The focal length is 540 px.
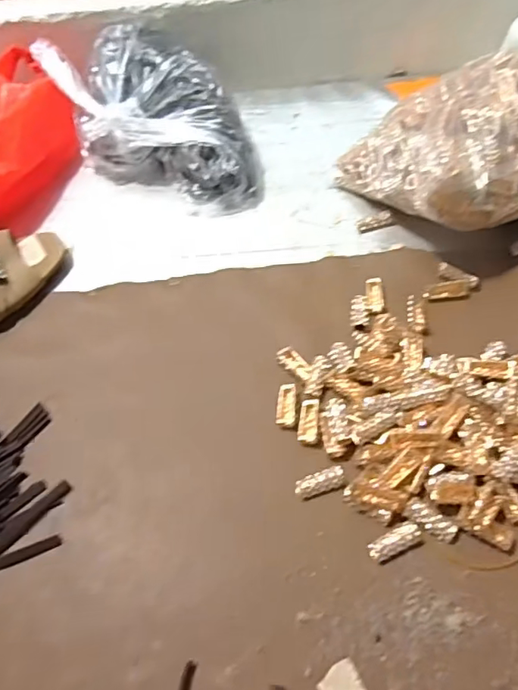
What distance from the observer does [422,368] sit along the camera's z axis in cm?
42.9

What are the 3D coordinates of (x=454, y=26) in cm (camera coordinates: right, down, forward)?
(24.1, -39.2, 66.4)

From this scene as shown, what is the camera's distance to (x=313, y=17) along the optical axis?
2.188 ft

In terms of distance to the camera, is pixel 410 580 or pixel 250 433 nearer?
pixel 410 580

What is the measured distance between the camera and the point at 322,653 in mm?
336

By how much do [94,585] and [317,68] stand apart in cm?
66.3

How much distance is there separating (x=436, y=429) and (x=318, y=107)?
1.541ft

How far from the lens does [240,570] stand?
373 mm

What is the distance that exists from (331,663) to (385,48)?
0.69 meters

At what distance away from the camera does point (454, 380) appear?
0.41 m

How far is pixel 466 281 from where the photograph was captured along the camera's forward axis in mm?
487

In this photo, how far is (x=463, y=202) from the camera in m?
0.44

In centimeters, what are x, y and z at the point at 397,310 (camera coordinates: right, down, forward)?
(12.3, -3.0, 47.7)

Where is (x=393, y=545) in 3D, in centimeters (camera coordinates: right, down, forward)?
(9.1, 13.6, 36.6)

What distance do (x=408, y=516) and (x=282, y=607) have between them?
0.11 meters

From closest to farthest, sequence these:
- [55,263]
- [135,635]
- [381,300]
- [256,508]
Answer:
[135,635], [256,508], [381,300], [55,263]

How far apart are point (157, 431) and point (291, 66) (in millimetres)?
530

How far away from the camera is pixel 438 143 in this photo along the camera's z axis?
478 millimetres

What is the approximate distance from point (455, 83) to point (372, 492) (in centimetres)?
38.3

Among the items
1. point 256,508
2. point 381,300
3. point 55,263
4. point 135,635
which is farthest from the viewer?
point 55,263

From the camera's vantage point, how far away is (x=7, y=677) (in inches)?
13.42

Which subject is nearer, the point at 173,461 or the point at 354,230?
the point at 173,461

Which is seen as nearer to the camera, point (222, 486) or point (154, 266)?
point (222, 486)
